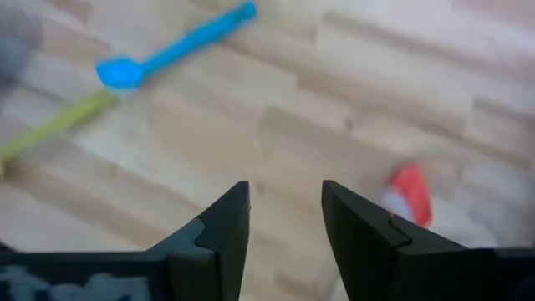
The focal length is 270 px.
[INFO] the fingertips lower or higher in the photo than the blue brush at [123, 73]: lower
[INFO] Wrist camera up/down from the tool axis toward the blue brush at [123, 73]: up
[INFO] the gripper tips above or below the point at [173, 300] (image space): above
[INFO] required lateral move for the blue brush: left
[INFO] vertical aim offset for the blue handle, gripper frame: up 7.6 cm
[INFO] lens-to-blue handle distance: 32.1 cm
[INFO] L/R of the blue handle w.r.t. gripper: left
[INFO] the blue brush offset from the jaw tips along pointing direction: 21.5 cm
